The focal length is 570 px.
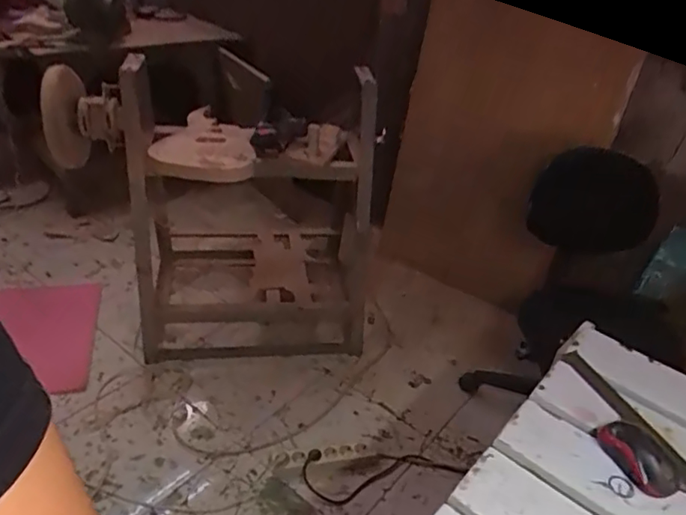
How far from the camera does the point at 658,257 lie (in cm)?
180.6

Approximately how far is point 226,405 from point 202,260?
667 millimetres

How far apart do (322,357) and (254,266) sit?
0.471 metres

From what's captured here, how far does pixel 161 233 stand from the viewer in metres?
2.093

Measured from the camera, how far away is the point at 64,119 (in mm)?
1457

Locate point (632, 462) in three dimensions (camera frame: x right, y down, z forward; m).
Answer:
(0.330, 0.234, 0.652)

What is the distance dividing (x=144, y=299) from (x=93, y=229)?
2.334 feet

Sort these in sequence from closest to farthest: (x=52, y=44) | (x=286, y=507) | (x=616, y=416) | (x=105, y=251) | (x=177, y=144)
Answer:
(x=616, y=416), (x=286, y=507), (x=177, y=144), (x=52, y=44), (x=105, y=251)

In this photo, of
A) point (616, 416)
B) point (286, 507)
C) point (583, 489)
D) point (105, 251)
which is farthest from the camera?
point (105, 251)

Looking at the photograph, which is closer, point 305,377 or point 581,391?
point 581,391

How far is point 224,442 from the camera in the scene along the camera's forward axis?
1604 mm

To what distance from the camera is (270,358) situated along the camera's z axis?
182.3cm

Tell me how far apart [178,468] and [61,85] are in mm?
1036

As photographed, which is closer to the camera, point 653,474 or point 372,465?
point 653,474

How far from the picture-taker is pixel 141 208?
158.0 cm

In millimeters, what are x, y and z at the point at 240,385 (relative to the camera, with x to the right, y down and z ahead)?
(-319, 396, 1771)

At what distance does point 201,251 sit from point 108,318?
1.349 ft

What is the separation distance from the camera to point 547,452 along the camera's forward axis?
66.7 centimetres

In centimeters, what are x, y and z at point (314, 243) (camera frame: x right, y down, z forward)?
(-12.1, -5.8, 240.7)

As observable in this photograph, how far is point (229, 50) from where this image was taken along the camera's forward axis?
93.99 inches

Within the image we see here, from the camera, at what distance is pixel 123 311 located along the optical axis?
6.703 feet

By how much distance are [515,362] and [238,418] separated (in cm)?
84.7

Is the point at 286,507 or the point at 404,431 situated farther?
the point at 404,431
